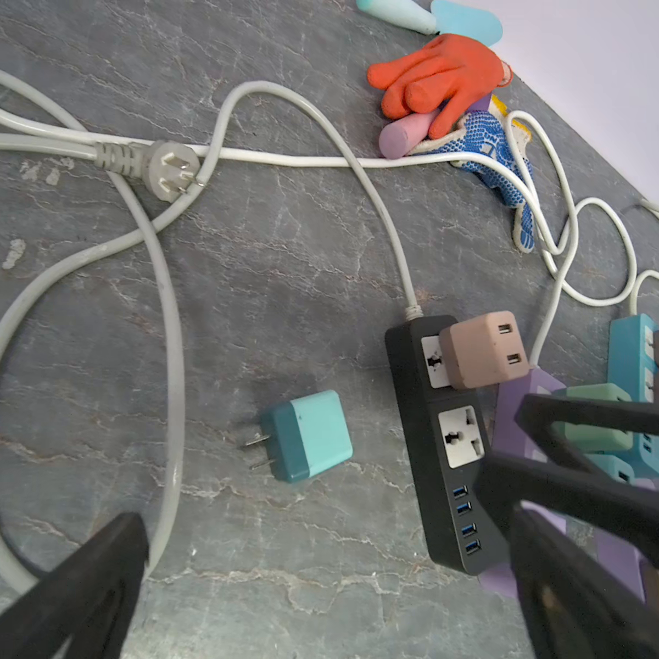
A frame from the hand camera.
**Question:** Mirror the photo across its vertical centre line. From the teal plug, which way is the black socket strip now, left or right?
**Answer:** Left.

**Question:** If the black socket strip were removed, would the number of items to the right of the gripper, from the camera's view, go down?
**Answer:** Yes.

